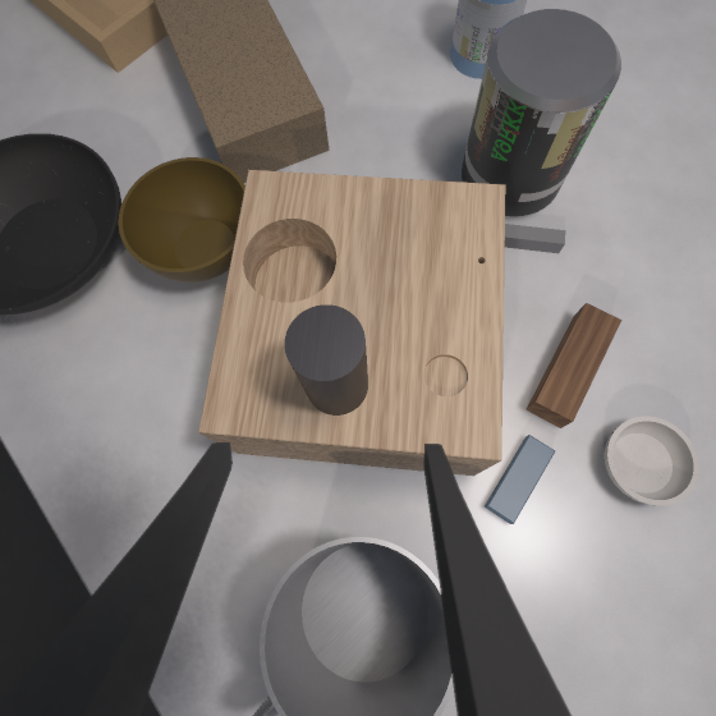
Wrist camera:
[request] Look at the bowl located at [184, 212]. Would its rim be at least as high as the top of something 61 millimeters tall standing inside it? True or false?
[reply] False.
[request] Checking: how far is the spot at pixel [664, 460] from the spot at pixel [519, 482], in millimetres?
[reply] 92 millimeters.
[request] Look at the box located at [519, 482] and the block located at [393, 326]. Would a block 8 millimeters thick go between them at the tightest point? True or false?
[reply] True.
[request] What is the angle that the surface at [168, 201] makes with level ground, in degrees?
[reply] 64°.
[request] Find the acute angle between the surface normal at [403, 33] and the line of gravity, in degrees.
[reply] 0°.
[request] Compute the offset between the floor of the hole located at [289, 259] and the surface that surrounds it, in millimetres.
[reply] 31 millimeters.
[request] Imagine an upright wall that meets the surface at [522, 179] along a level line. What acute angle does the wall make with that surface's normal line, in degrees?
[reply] 90°.
